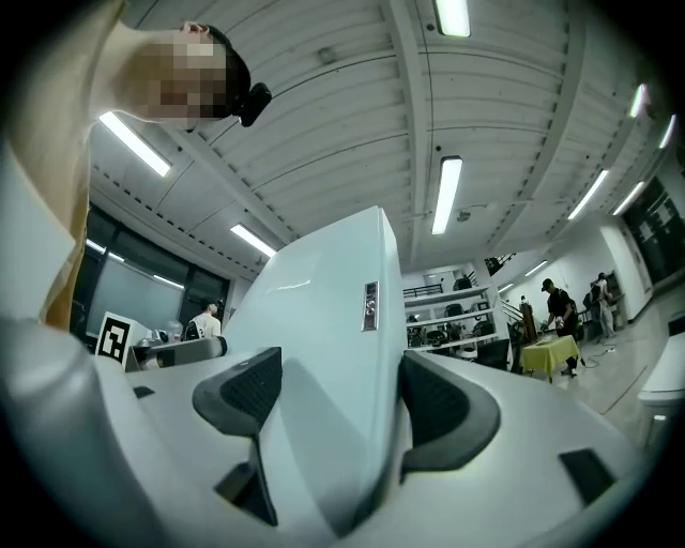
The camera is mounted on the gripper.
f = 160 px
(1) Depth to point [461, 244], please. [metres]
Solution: about 3.124 m
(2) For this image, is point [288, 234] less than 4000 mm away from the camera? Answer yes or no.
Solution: yes
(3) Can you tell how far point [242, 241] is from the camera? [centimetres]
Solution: about 288.5 cm
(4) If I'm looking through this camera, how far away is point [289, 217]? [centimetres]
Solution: about 239.0 cm
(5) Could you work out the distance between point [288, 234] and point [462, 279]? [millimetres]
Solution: about 3287 mm
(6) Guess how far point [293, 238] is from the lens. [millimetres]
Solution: about 2731 mm
